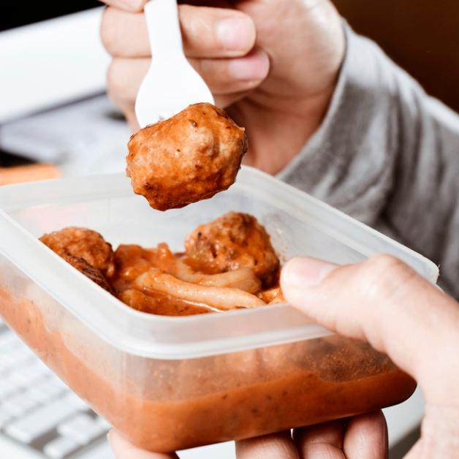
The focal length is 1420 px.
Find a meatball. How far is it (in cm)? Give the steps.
Location: (186, 157)
Edge pixels: (132, 183), (243, 129)
Span in pixels = sqrt((243 - 132)**2 + (183 - 129)**2) = 123 px
True span ~ 4.2 cm
Depth = focal length * true span / span in pixels = 1420 * 4.2 / 123 = 48.5 cm
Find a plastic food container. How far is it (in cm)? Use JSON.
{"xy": [187, 350], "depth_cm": 44.0}
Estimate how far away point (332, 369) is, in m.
0.46
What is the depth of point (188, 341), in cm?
44.0
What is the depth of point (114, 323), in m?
0.45
